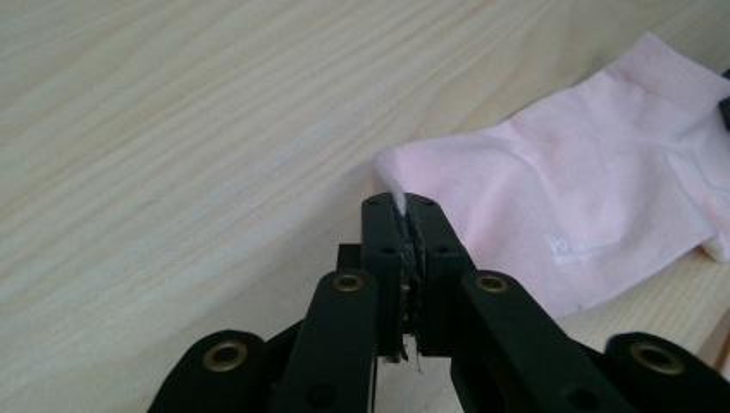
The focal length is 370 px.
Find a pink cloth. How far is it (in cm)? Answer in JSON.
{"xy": [581, 191], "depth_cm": 14.2}
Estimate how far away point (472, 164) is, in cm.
13.5
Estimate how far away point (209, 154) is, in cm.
13.6
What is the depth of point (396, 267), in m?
0.08
